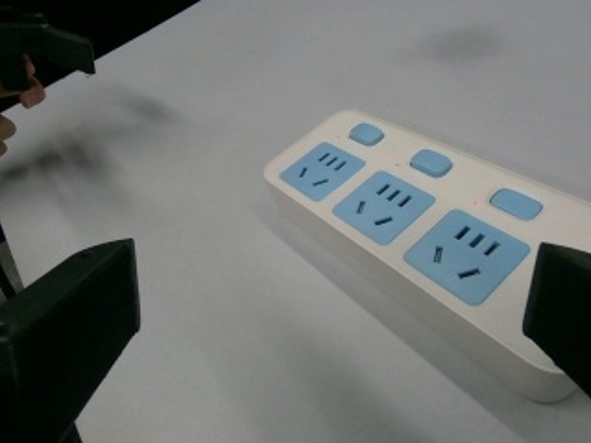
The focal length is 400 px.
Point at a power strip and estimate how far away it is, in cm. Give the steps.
Location: (453, 229)
Opposite edges: (401, 304), (501, 168)
Span in pixels = sqrt((501 - 401)**2 + (304 - 168)**2) = 169 px
Real span ~ 7.4 cm
Depth = focal length * real span / span in pixels = 400 * 7.4 / 169 = 17.5 cm
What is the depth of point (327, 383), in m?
0.165
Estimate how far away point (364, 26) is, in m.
0.367
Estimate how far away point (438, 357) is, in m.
0.158
